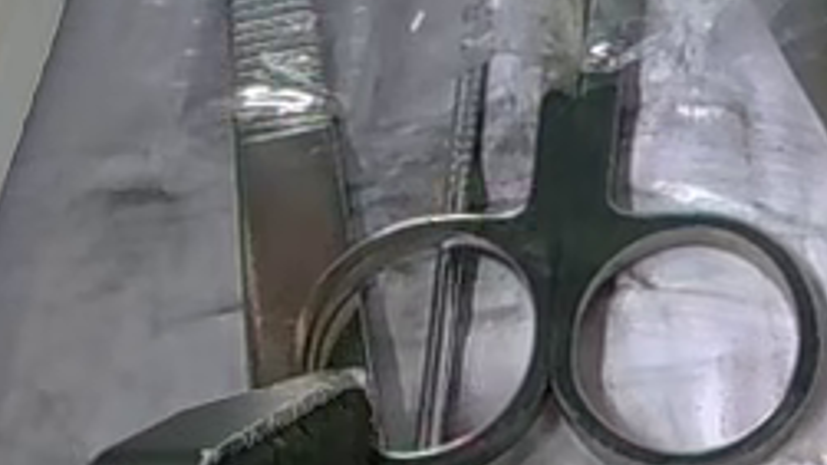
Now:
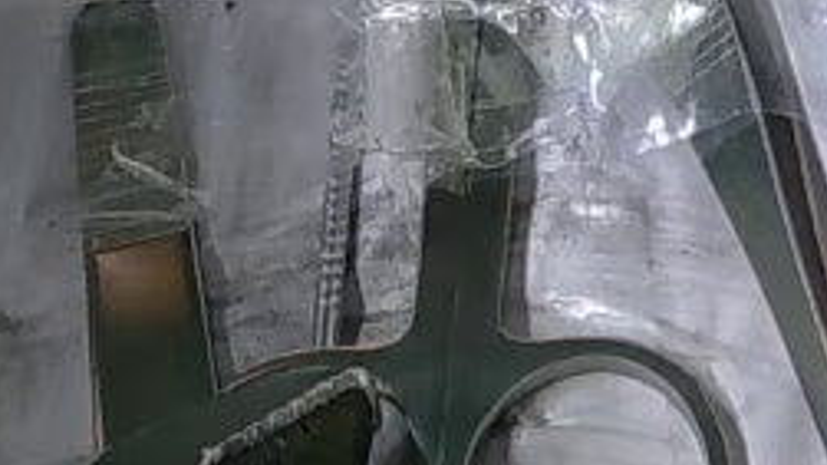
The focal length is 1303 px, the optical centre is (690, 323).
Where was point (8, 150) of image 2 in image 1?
[168, 57]
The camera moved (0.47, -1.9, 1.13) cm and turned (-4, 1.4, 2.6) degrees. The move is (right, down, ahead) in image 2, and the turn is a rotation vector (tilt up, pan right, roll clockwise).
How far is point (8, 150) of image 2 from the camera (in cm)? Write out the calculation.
Same point in image 1: (168, 57)
Lens distortion: small
Corrected for the turn = (168, 57) rotated by (4, -1.4, -2.6) degrees = (108, -17)
Shift in y = -17 − 150 = -167 px
Pixels from centre = -17 − 323 = -340 px
Depth = (focal length × move down − pixels from centre × move ahead) / shift = (1303 × (-1.9) − (-340) × 1.13) / (-167) = (-2475.7 − (-384.2)) / (-167) = -2091.5 / (-167) = 12.5 cm
